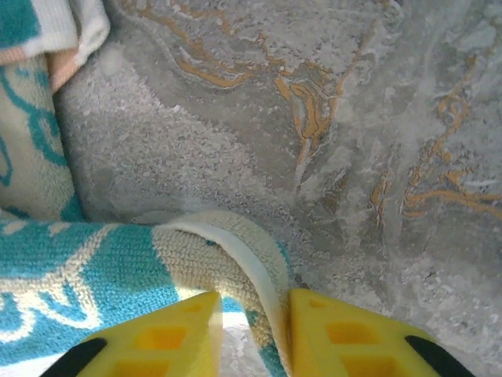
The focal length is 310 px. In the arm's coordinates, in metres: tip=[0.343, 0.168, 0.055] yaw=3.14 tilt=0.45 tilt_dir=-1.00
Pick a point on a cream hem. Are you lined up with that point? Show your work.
Cream hem: pixel (251, 259)
Spot straight below the gripper: (255, 304)
Error right in the picture ≈ -0.001 m
Error up in the picture ≈ 0.015 m
Picture right, in the arm's axes = (cos(yaw), sin(yaw)) = (cos(3.14), sin(3.14)) = (-1.000, 0.002)
Picture up, in the arm's axes = (-sin(yaw), cos(yaw)) = (-0.002, -1.000)
Move = error right * picture right + error up * picture up = -0.001 * (-1.000, 0.002) + 0.015 * (-0.002, -1.000) = (0.001, -0.015) m
New position = tip + move = (0.343, 0.168) + (0.001, -0.015) = (0.344, 0.153) m
Distance to move = sqrt(0.001^2 + (-0.015)^2) = 0.015 m
Lined up (within 0.02 m)? 0.015 < 0.02, so yes
